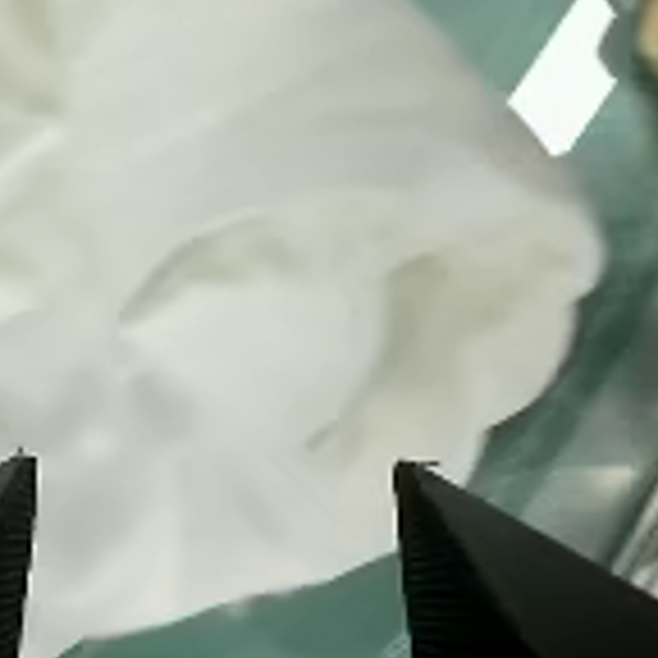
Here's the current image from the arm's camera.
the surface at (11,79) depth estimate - 0.329 meters.
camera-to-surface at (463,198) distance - 0.433 meters.
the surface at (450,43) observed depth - 0.419 meters.
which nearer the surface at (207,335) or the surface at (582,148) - The surface at (207,335).
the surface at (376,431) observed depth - 0.423 meters.
